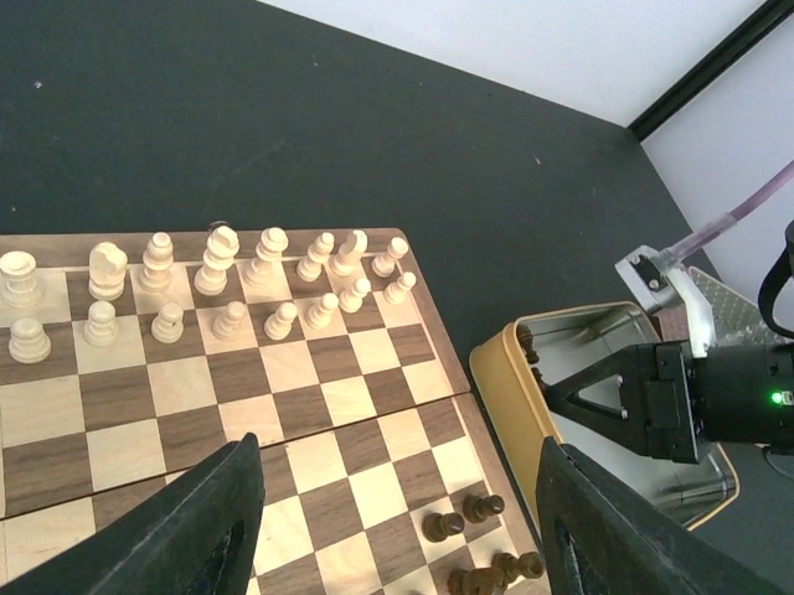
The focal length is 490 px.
- Tell me whether the dark pawn @ <437, 526> is above or below the gripper axis in the wrist view, and how far. Round it.
- Seen from the wrist camera, the dark pawn @ <437, 526> sits off the gripper axis vertically, at 17cm down.
- For alignment with the dark pawn @ <437, 526>, would you move the gripper left or right?
- For alignment with the dark pawn @ <437, 526>, the direction of travel is right.
- How far does the board @ <128, 412> sit from the gripper fingertips? Round it.
- The separation between the fingertips and the board @ <128, 412> measures 20cm.
- Looking down from my wrist, is the pale chessmen @ <20, 290> off to my left?
- Yes.
- Please estimate how far the pale chessmen @ <20, 290> lies ahead of the gripper tips along its pointing axis. Round it.
- The forward distance from the fingertips along the tool axis to the pale chessmen @ <20, 290> is 14cm.
- What forward distance along the approach axis separates the fingertips from the dark pawn @ <437, 526>? Round it.
- Only counting the approach direction, the dark pawn @ <437, 526> is forward of the fingertip plane by 12cm.
